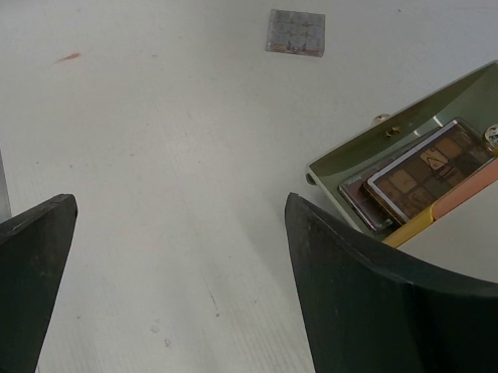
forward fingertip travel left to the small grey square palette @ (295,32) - 35.4 cm.
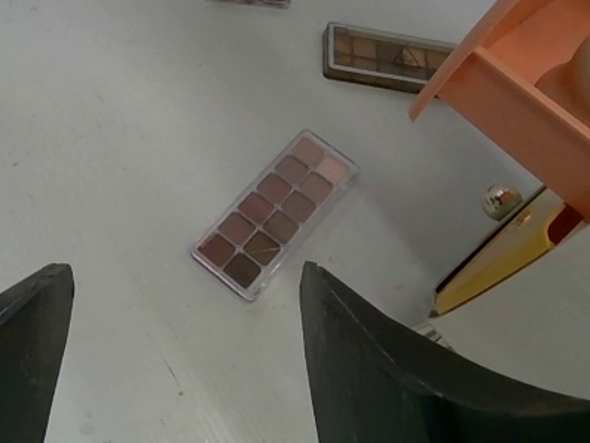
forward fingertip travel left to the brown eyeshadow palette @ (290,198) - 17.8 cm.
